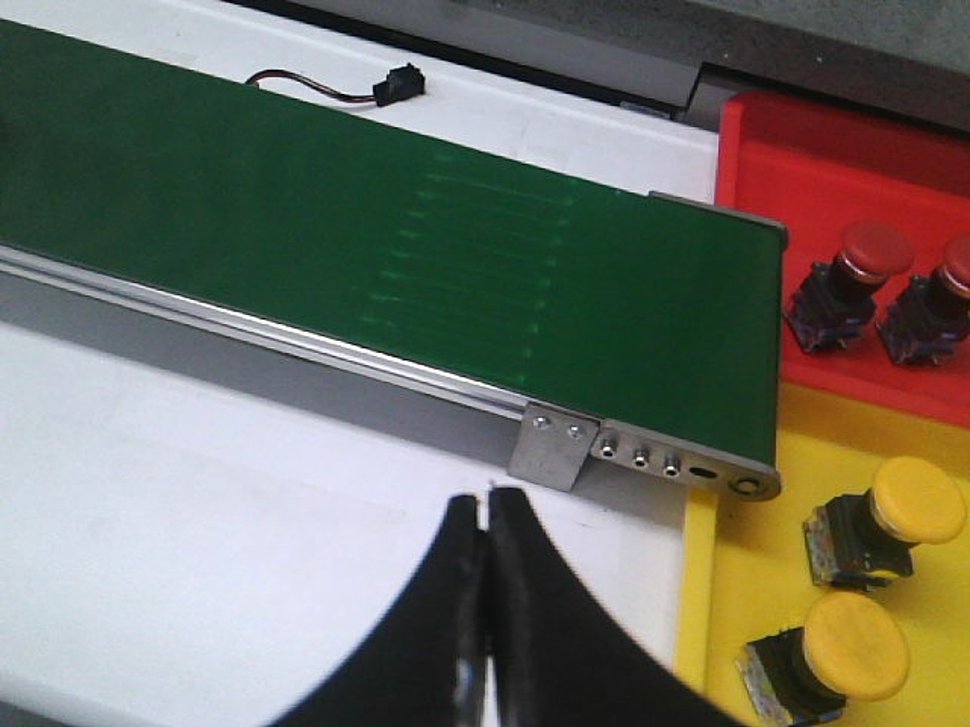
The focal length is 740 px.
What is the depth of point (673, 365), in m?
0.349
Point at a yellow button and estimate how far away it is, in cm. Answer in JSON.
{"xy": [917, 503], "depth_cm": 31.1}
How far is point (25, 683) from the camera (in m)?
0.309
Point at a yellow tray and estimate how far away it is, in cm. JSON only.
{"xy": [746, 589], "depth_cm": 36.1}
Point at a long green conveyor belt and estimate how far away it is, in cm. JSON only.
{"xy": [587, 299], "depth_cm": 36.8}
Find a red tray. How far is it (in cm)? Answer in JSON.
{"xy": [816, 167], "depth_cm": 54.6}
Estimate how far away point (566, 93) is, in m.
0.581
